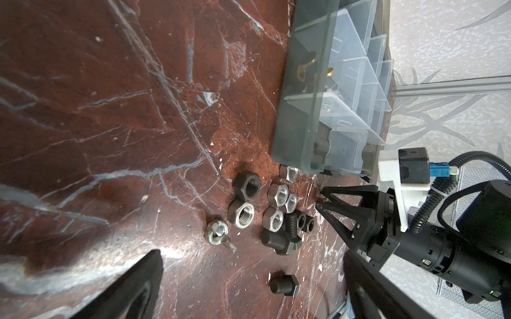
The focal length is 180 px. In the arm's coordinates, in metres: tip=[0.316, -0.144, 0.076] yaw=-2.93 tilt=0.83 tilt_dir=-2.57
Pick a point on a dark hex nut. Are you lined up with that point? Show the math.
Dark hex nut: pixel (247, 181)
Going straight down, the gripper lands at: (190, 216)
Gap right in the image: about 0.048 m
Gap up in the image: about 0.018 m
Image right, in the arm's axes = (cos(yaw), sin(yaw)) = (cos(-2.93), sin(-2.93)) = (-0.978, -0.210)
Image up, in the arm's axes = (-sin(yaw), cos(yaw)) = (0.210, -0.978)
Move = gap right * image right + gap up * image up = 0.048 * (-0.978, -0.210) + 0.018 * (0.210, -0.978) = (-0.043, -0.028) m
New position = tip + move = (0.316, -0.144) + (-0.043, -0.028) = (0.273, -0.172) m
Distance to move = sqrt((-0.043)^2 + (-0.028)^2) = 0.051 m
Lined up (within 0.02 m)? 0.051 >= 0.02, so no
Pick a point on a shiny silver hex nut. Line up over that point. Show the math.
Shiny silver hex nut: pixel (279, 191)
Going straight down, the gripper lands at: (190, 216)
Gap right in the image: about 0.099 m
Gap up in the image: about -0.005 m (measured in the arm's xy plane; from this camera angle, the point appears above the landing spot)
Image right, in the arm's axes = (cos(yaw), sin(yaw)) = (cos(-2.93), sin(-2.93)) = (-0.978, -0.210)
Image up, in the arm's axes = (-sin(yaw), cos(yaw)) = (0.210, -0.978)
Move = gap right * image right + gap up * image up = 0.099 * (-0.978, -0.210) + (-0.005) * (0.210, -0.978) = (-0.098, -0.016) m
New position = tip + move = (0.316, -0.144) + (-0.098, -0.016) = (0.218, -0.160) m
Distance to move = sqrt((-0.098)^2 + (-0.016)^2) = 0.099 m
Lined up to begin with (within 0.02 m)? 0.099 >= 0.02, so no
